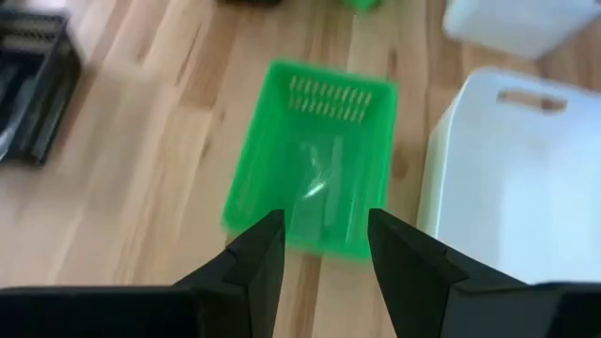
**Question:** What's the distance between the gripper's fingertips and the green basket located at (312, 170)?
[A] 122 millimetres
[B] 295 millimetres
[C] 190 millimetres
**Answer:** C

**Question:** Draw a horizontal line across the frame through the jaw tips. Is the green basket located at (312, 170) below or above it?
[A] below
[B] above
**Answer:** B

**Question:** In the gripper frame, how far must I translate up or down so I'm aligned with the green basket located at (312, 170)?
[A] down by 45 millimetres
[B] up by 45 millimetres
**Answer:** A

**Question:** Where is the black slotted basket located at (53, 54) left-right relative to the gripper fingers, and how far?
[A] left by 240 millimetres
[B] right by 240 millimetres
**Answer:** A

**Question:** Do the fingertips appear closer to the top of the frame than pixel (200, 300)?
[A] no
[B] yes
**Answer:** B

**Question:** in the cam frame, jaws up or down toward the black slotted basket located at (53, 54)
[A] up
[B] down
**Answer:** A

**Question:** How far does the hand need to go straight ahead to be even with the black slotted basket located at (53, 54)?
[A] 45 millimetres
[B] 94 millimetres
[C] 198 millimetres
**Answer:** C

